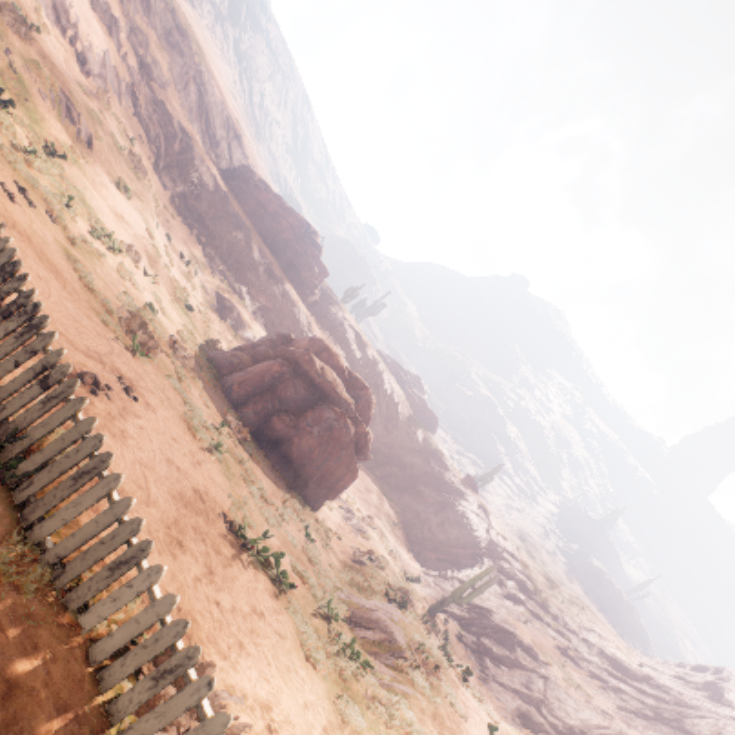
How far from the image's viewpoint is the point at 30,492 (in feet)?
17.2

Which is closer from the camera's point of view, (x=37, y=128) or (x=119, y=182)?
(x=37, y=128)

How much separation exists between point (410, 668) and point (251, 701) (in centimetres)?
732

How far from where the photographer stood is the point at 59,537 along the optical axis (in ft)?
17.4

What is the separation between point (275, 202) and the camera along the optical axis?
51.6 meters

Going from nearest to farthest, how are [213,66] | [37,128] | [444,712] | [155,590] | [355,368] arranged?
[155,590] → [444,712] → [37,128] → [355,368] → [213,66]

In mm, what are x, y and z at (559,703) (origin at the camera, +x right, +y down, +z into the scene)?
(11216, 19821, 32853)

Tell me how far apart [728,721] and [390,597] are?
38.0 metres

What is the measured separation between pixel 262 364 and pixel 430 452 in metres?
37.6

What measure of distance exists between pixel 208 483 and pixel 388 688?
18.1ft

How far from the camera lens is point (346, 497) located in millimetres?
38604

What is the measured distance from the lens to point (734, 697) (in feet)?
166

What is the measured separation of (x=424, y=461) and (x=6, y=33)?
149 feet

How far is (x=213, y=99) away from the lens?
56119 millimetres

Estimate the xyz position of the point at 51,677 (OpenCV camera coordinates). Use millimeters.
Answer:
(-2287, 2250, 3908)

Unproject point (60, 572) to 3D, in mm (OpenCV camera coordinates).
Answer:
(-2648, 1776, 4750)

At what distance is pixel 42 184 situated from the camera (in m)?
16.7

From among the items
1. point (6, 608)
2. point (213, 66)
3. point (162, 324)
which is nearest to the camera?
point (6, 608)

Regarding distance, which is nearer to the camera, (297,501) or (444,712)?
(444,712)

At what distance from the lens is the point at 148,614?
4.40 m

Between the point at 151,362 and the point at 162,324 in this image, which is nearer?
the point at 151,362

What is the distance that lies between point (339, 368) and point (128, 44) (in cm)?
3171

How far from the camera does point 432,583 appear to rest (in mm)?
43127
